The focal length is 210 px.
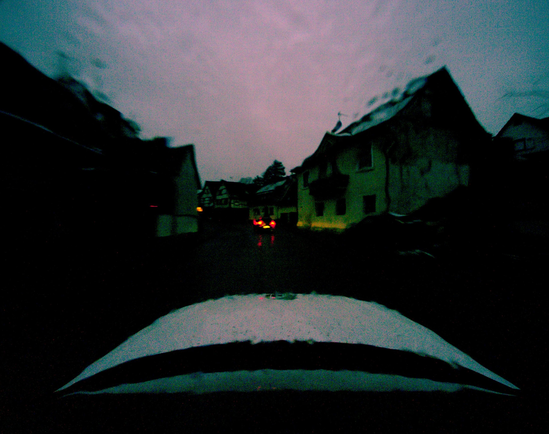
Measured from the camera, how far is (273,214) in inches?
1435

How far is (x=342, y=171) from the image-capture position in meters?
16.2

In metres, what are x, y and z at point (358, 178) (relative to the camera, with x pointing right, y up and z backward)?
(5.69, 2.59, -14.52)

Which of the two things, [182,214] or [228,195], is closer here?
[182,214]

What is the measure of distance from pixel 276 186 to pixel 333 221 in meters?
22.5

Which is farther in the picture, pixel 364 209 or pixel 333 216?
pixel 333 216

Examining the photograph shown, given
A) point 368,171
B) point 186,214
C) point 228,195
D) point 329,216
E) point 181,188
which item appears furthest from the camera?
point 228,195

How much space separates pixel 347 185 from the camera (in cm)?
1559

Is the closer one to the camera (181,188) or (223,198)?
(181,188)

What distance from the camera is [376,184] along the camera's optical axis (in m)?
13.1

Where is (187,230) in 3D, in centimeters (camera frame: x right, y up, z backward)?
(-554, -90, -1261)

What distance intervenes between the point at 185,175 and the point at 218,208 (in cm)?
3482

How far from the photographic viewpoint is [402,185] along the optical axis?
488 inches

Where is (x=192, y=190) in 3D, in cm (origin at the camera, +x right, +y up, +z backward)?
(-554, 160, -1327)

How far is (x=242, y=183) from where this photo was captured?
49046 mm

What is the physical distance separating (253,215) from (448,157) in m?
33.6

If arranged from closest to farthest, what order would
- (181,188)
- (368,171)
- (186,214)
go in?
1. (181,188)
2. (186,214)
3. (368,171)

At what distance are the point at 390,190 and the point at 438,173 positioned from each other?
13.6ft

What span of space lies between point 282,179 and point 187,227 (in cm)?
3003

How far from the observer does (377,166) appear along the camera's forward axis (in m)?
13.0

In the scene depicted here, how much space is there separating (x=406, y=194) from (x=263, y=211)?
28.9 m

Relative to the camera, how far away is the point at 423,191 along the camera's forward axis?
1284 cm

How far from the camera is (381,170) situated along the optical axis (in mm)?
12782
